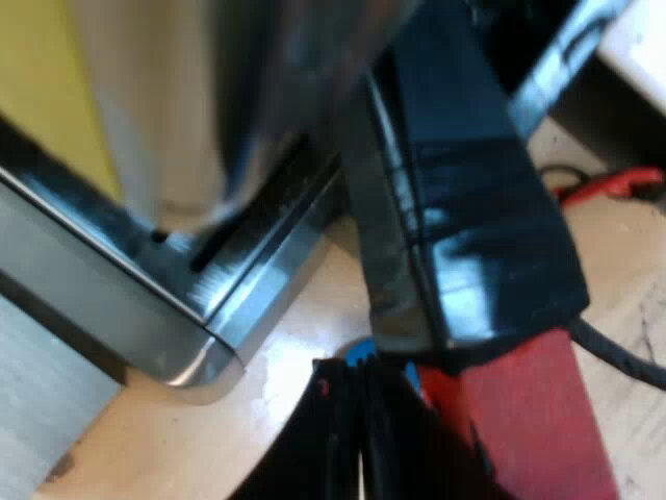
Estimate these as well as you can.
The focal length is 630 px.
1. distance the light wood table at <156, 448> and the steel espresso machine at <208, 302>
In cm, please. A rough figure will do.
about 8 cm
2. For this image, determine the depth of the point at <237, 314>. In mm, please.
about 217 mm
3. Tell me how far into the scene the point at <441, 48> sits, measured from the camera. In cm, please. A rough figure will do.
about 11 cm
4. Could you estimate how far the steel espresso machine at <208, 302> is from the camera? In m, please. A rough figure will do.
about 0.21 m
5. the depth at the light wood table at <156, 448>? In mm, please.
about 250 mm
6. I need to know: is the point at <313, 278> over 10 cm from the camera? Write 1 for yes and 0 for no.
1
